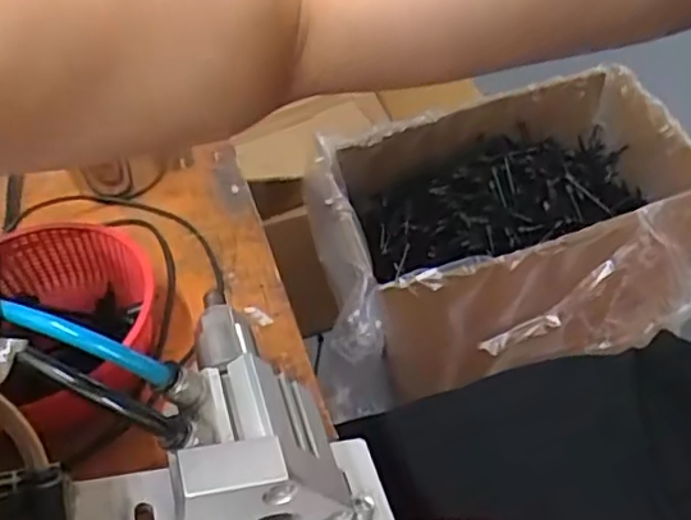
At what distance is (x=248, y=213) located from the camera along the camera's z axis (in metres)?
0.514

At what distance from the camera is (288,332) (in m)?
0.431

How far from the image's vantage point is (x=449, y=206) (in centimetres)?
102.3

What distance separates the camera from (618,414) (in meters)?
0.523

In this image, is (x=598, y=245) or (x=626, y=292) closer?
(x=598, y=245)

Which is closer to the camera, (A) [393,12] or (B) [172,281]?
(A) [393,12]

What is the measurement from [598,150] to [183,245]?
0.826 m

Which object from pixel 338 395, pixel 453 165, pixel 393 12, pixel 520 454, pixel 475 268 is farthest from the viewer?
pixel 453 165

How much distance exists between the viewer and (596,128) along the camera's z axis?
111.3 centimetres

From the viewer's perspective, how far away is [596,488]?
0.512 metres

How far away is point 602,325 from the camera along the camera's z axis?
3.127 feet

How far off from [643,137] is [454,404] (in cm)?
58.8

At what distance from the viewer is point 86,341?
0.280 meters

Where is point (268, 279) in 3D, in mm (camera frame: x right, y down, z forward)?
(-50, 13, 464)

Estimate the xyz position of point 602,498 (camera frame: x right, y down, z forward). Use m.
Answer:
(0.187, 0.174, 0.509)

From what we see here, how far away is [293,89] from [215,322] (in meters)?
0.117

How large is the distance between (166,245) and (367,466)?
220 millimetres

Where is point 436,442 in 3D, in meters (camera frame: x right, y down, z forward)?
(0.072, 0.143, 0.553)

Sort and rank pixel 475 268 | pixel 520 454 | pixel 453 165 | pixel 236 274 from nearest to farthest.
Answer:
1. pixel 236 274
2. pixel 520 454
3. pixel 475 268
4. pixel 453 165

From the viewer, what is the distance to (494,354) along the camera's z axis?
2.987 feet

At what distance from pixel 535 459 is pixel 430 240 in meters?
0.515

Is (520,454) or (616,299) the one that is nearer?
(520,454)

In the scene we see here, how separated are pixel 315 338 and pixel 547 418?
83.9cm
